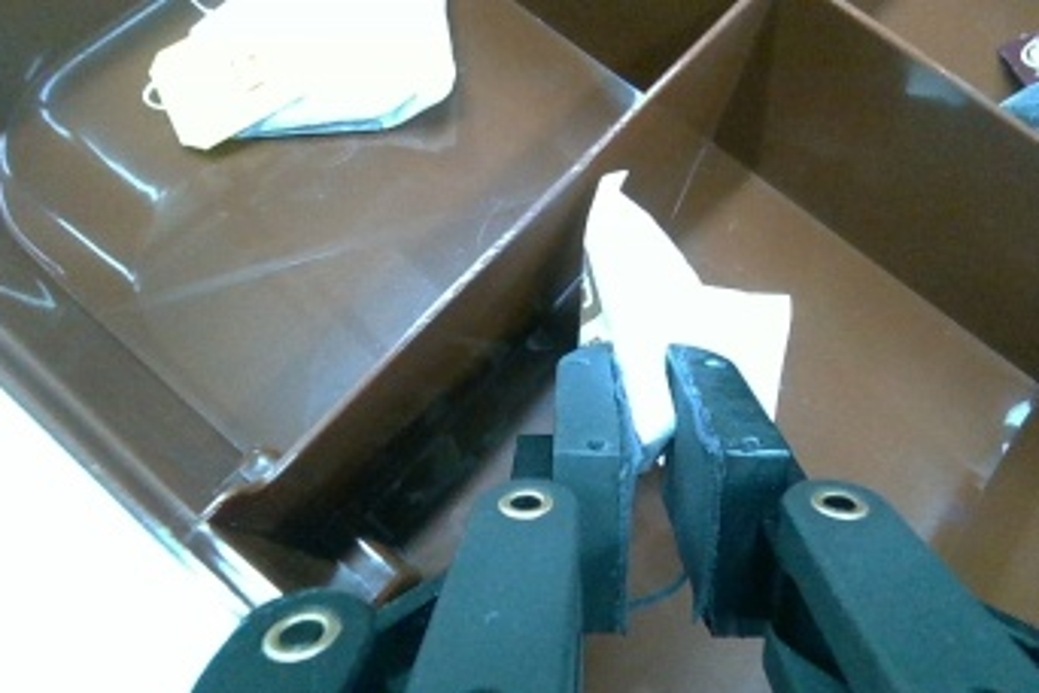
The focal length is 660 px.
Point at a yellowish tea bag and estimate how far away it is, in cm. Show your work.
Position in the image: (305, 71)
Edges: (151, 81), (450, 50)
Size in pixels = √((450 − 151)² + (81 − 50)²) = 301 px
Actual size ≈ 6.5 cm
Distance = focal length × actual size ÷ size in pixels = 660 × 6.5 ÷ 301 = 14.3 cm
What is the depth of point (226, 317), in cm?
13.3
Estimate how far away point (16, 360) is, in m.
0.07
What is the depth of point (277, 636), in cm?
5.4
